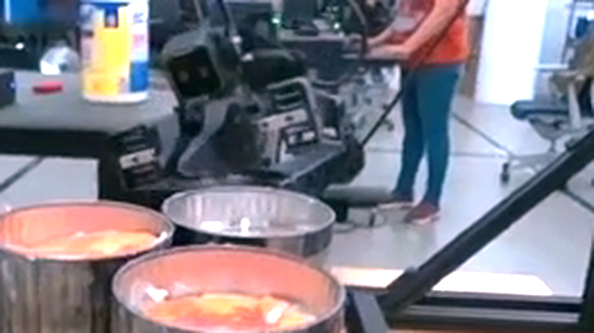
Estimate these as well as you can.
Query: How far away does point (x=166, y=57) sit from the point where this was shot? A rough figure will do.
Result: 0.6 metres
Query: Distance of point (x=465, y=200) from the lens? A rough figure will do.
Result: 3.8 metres
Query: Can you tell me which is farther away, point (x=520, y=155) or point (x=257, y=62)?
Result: point (x=520, y=155)
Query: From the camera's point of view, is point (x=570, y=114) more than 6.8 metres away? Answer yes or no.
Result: no
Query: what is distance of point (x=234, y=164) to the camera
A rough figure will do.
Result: 0.6 metres
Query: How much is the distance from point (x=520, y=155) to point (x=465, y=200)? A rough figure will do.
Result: 0.9 metres
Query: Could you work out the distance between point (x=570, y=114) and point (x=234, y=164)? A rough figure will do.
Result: 4.8 metres
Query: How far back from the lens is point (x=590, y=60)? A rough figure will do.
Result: 5.0 metres
